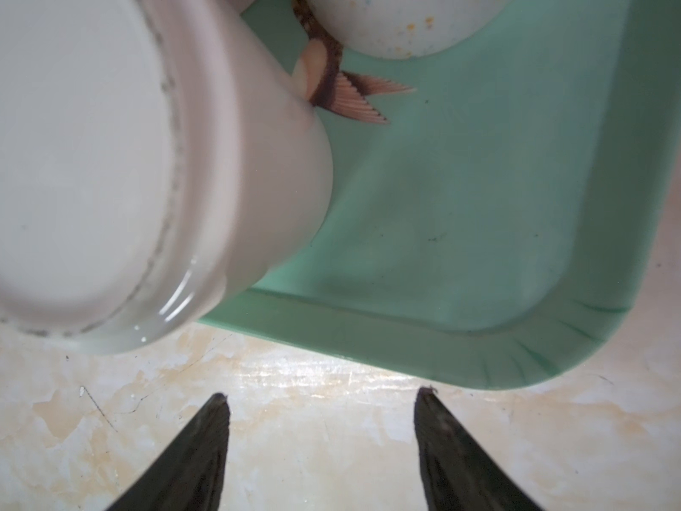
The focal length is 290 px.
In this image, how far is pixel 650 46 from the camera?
96 mm

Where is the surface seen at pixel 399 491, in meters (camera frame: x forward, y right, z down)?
(0.142, 0.027, 0.104)

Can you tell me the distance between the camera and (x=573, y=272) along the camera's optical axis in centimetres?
11.2

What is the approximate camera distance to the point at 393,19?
0.098 m

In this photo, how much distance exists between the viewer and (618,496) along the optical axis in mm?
125

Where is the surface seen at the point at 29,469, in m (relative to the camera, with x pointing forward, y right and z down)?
(0.192, -0.221, 0.142)

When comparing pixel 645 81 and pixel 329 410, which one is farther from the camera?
pixel 329 410

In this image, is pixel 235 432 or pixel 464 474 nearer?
pixel 464 474

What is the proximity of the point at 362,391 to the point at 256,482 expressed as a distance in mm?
81

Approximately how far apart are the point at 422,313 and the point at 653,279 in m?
0.080

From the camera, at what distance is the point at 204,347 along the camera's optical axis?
0.495 ft

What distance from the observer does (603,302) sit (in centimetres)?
10.2

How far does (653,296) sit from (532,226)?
47 mm

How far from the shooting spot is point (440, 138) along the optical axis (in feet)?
0.375

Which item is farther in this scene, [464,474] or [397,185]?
[397,185]

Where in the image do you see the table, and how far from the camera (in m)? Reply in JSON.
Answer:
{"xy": [55, 420], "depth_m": 0.180}

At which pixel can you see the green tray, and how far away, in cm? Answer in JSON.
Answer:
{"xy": [497, 265], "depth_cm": 11.8}

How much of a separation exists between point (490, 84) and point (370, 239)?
70mm

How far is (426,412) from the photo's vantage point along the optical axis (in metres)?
0.092
